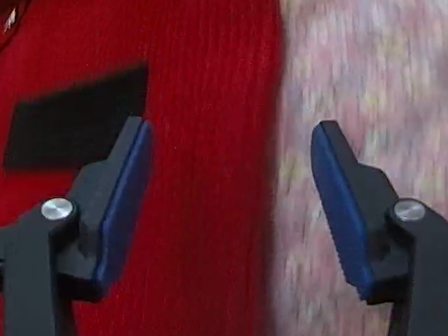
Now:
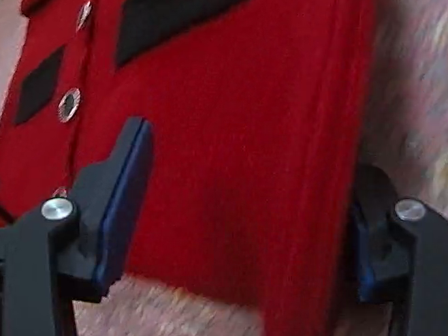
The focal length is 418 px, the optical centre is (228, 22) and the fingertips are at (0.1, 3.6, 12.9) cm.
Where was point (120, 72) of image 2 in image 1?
[9, 179]
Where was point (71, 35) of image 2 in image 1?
out of view
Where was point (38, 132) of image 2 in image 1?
out of view
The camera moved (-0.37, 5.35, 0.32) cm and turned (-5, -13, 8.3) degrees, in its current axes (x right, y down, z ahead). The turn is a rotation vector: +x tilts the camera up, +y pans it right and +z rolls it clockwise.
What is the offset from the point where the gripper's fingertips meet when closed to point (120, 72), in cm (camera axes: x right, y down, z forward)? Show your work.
Match in image 1: (9, 179)
Lens distortion: too large to triangulate
Depth ≈ 22.0 cm
Right of the camera = (x - centre x) × depth / focal length = (120 - 228) × 22.0 / 418 = -5.7 cm
Down from the camera = (y - centre y) × depth / focal length = (72 - 22) × 22.0 / 418 = 2.6 cm
Offset = (right, down, depth) - fingertips = (-5.7, 2.6, 22.0) - (0.1, 3.6, 12.9) = (-5.8, -1.0, 9.1) cm
Between the fingers? no
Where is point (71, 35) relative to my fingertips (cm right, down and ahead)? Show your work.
Match in image 1: out of view, so can't triangulate
Depth ≈ 30.7 cm
Right of the camera ≈ -12.1 cm
Down from the camera ≈ 1.1 cm
Offset = (right, down, depth) - fingertips = (-12.1, 1.1, 30.7) - (0.1, 3.6, 12.9) = (-12.2, -2.5, 17.8) cm
Between the fingers? no
